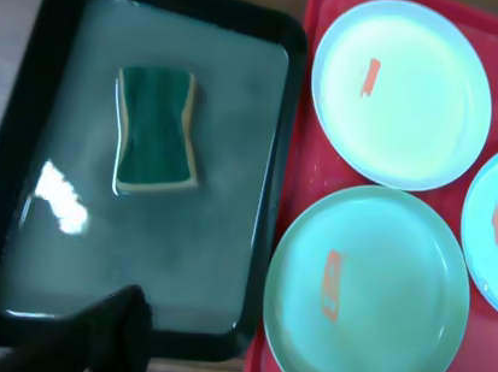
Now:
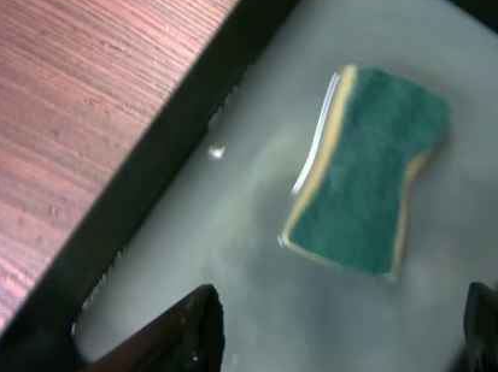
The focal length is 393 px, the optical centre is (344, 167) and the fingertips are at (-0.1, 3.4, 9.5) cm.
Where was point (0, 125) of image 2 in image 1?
out of view
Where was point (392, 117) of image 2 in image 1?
[154, 91]
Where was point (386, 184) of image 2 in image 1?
[167, 129]
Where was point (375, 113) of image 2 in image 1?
[144, 92]
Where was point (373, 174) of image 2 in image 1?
[155, 125]
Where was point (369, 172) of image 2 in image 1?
[153, 125]
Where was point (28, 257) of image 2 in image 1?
out of view
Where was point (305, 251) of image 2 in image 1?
[131, 184]
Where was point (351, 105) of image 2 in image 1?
[128, 92]
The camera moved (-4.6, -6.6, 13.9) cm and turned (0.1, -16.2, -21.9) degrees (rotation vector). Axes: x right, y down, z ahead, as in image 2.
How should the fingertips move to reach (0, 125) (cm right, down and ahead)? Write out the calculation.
In image 1: out of view, so can't triangulate
Depth by eye: about 18.8 cm
Right of the camera: about -16.7 cm
Down from the camera: about -2.0 cm
From the fingertips = (right, down, depth) - fingertips = (-16.7, -2.0, 18.8) - (-0.1, 3.4, 9.5) = (-16.6, -5.4, 9.3) cm
Between the fingers? no
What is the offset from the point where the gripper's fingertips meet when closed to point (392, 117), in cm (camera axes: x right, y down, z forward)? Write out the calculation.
In image 1: (154, 91)
Lens distortion: small
Without the rotation = (154, 91) rotated by (-0.1, 16.2, 21.9) degrees = (313, 57)
Disparity in x = 313 - 392 = -79 px
Pixels from centre = 313 - 344 = -31 px
Depth = (focal length * move right - pixels from centre * move ahead) / disparity = (393 * (-4.6) - (-31) * 13.9) / (-79) = (-1807.8 - (-430.9)) / (-79) = -1376.9 / (-79) = 17.4 cm
Right of the camera = (x - centre x) * depth / focal length = (392 - 344) * 17.4 / 393 = 2.1 cm
Down from the camera = (y - centre y) * depth / focal length = (117 - 167) * 17.4 / 393 = -2.2 cm
From the fingertips = (right, down, depth) - fingertips = (2.1, -2.2, 17.4) - (-0.1, 3.4, 9.5) = (2.2, -5.6, 7.9) cm
Between the fingers? no
